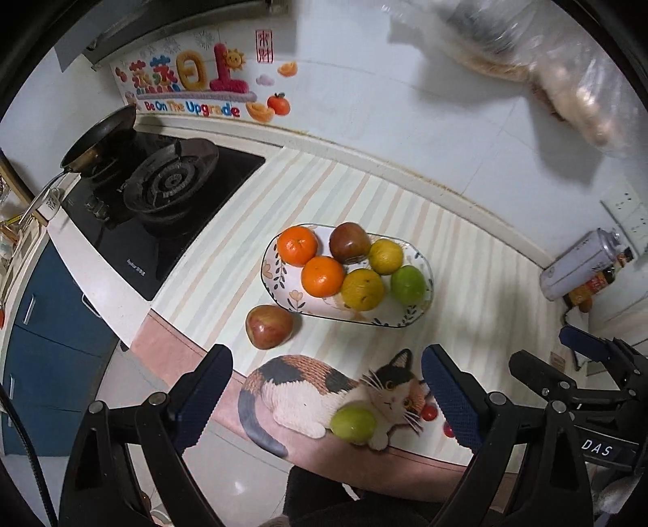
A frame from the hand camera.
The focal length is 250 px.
Query: how far apart the surface at (257,477) and the surface at (282,408)
(Unit: centimetres) A rough figure will do.
Result: approx. 92 cm
Query: How far from the camera would you say the surface at (227,330) is (centimetres)? A rough figure will do.
Result: approx. 36 cm
Query: Less than 42 cm between the lens and the surface at (282,408)? Reply YES or NO.
Result: YES
Query: I'd like the distance from the camera to the surface at (186,365). (Unit: centimetres) A rough figure will do.
Result: approx. 33 cm
Query: Compute the depth of the surface at (257,477) in camera coordinates. (Unit: centimetres) A rough figure will do.
Result: approx. 82 cm
